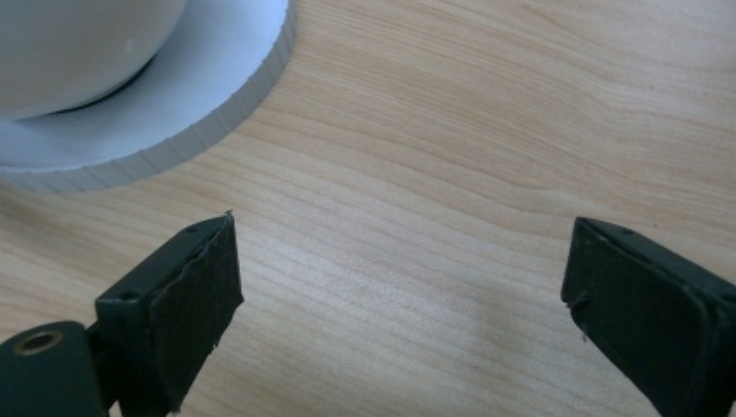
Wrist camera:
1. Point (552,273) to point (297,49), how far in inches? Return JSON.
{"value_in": 5.7}
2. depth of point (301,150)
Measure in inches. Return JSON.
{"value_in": 6.0}
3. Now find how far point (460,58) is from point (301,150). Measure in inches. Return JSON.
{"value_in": 3.3}
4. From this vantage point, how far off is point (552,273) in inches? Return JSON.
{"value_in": 5.1}
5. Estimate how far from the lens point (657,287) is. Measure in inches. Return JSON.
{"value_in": 2.6}
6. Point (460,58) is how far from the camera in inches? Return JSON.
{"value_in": 6.7}
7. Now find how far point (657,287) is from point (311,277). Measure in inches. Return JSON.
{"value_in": 3.8}
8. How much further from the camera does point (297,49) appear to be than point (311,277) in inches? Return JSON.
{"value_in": 1.7}
